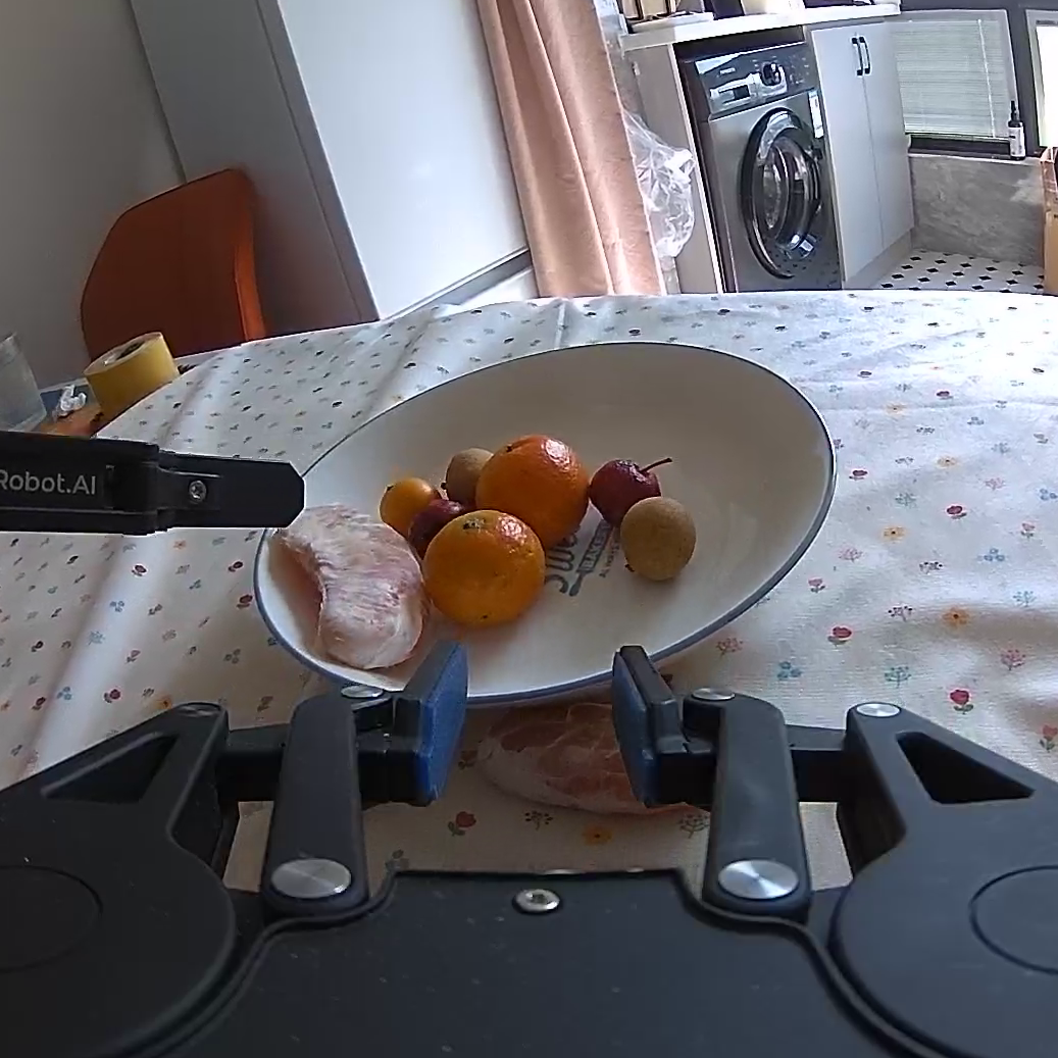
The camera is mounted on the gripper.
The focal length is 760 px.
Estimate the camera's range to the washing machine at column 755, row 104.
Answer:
63.0 inches
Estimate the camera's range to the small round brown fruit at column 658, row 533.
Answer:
9.7 inches
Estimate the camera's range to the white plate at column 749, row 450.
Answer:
10.8 inches
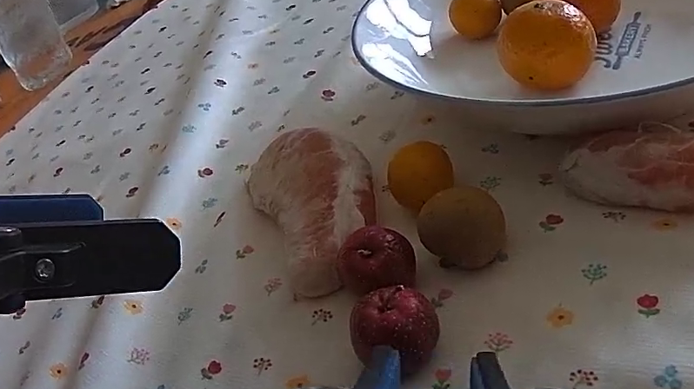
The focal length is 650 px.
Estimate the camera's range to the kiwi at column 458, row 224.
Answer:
7.9 inches
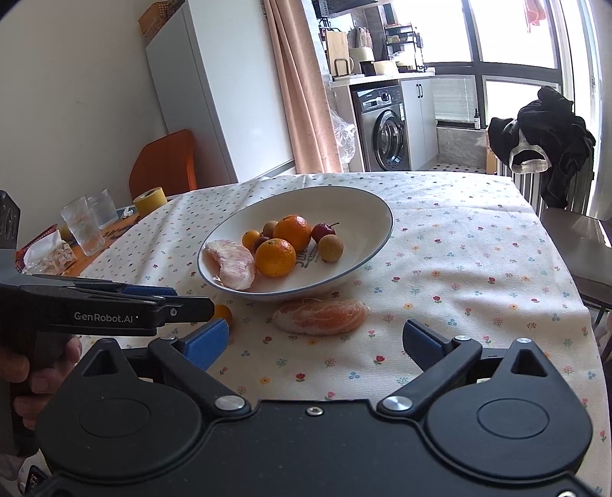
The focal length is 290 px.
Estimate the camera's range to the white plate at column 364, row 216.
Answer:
12.2 inches
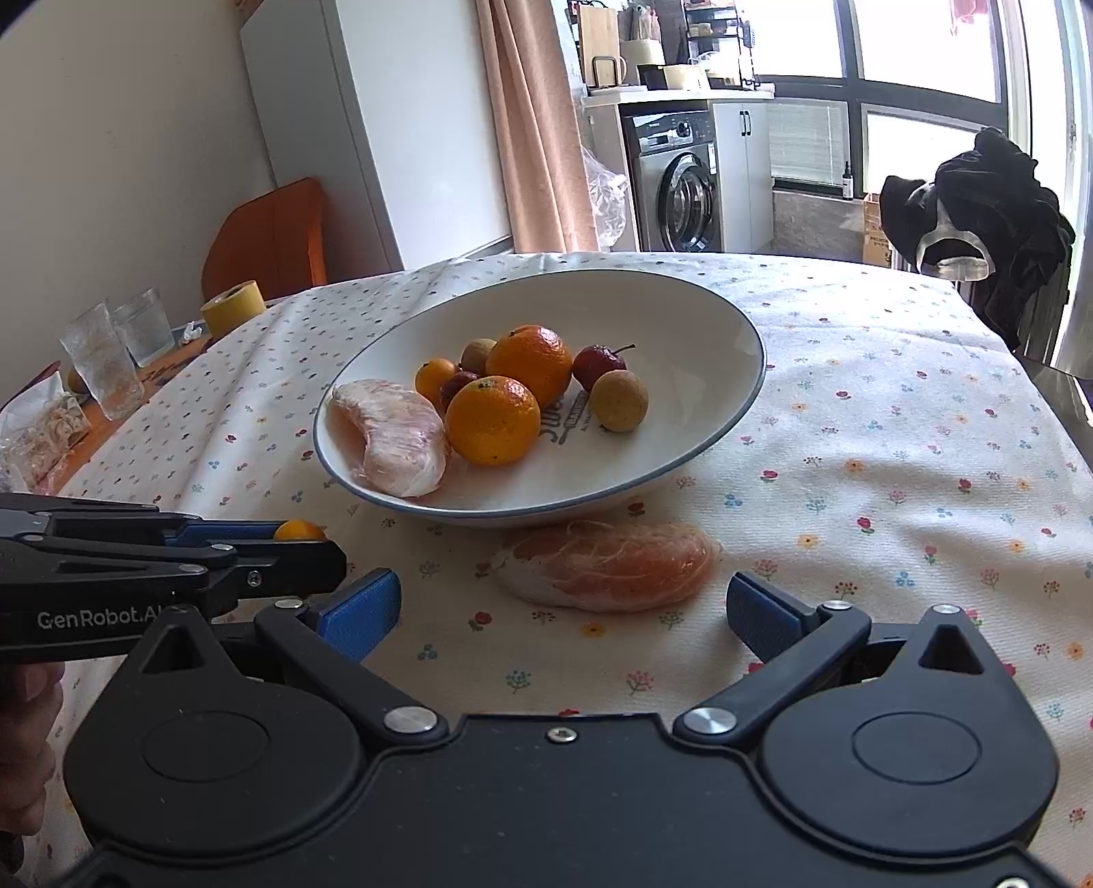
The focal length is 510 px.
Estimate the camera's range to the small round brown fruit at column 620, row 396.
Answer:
8.5 inches
